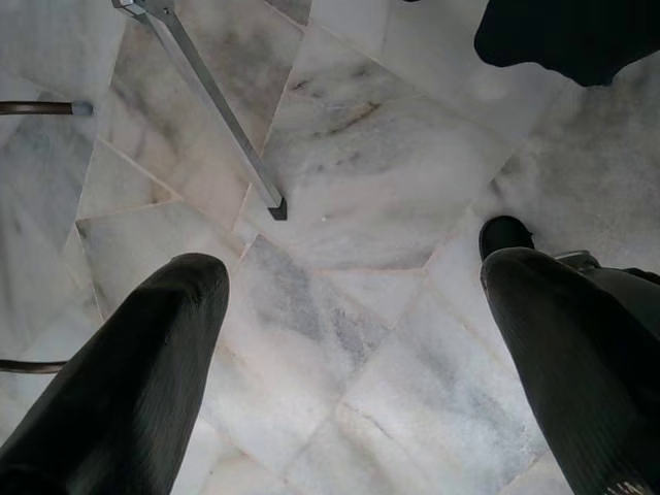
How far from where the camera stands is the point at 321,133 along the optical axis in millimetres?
629

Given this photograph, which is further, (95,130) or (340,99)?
(95,130)

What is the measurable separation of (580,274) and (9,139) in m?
1.001

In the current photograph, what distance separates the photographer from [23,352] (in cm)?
86.8

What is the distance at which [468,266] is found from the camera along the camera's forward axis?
23.49 inches

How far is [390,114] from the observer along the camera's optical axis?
0.601m

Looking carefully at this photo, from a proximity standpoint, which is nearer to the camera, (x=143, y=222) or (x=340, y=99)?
(x=340, y=99)

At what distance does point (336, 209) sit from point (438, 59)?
25.5cm

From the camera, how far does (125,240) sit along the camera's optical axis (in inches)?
29.40

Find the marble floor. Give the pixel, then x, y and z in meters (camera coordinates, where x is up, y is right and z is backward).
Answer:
(362, 185), at (0.093, 0.042, -0.623)

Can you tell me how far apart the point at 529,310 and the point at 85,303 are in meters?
0.886

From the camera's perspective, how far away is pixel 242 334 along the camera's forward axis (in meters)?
0.706

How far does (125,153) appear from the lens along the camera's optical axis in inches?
28.43

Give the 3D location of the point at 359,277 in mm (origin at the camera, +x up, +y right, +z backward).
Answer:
(-46, 39, -640)

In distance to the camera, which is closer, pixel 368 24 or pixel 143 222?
pixel 368 24

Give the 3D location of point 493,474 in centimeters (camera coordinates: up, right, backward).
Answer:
(-34.1, 23.9, -62.2)

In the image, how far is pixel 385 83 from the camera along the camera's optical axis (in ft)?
1.958

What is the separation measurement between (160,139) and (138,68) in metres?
0.124
